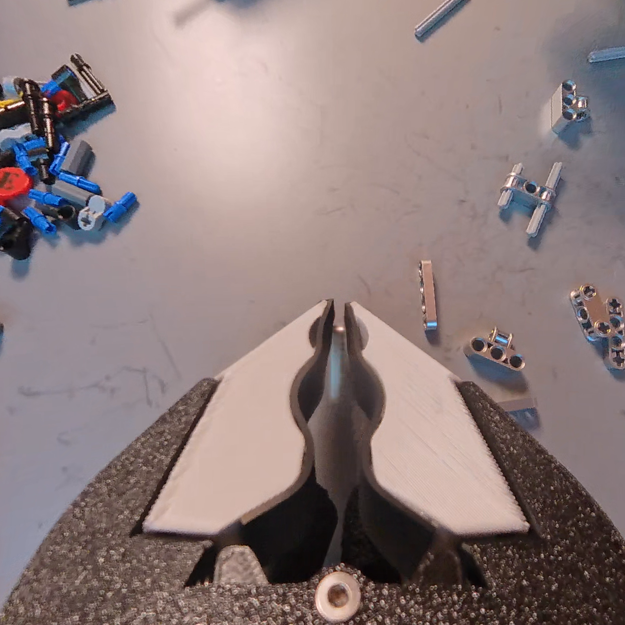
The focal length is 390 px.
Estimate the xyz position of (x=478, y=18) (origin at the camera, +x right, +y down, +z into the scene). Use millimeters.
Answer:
(88, -150, 211)

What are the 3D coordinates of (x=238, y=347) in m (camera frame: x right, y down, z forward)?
(-0.029, 0.016, 0.164)

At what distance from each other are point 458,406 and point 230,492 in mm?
52

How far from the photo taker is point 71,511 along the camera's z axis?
0.228 feet

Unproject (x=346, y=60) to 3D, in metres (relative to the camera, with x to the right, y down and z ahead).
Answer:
(0.019, -0.123, 0.207)

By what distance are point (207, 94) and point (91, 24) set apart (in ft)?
0.234

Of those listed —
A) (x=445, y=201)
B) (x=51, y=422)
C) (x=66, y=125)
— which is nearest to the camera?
(x=51, y=422)

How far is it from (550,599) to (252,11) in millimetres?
263

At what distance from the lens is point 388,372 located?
9.7 cm

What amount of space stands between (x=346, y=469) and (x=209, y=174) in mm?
144

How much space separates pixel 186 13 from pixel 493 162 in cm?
17.1

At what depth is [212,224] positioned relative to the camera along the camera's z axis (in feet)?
0.599

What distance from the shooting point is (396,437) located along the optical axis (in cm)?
7.8

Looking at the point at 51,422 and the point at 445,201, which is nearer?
the point at 51,422

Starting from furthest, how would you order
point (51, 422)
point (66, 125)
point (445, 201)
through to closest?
point (66, 125) > point (445, 201) > point (51, 422)

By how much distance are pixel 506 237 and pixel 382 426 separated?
13.1 cm

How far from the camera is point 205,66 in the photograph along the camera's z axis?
0.209 m

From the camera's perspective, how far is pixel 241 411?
0.287 feet

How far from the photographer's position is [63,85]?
7.86 inches

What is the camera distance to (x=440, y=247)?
0.568ft

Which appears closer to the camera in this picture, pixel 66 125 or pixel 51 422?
pixel 51 422

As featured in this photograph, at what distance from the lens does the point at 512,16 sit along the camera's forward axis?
8.28 inches
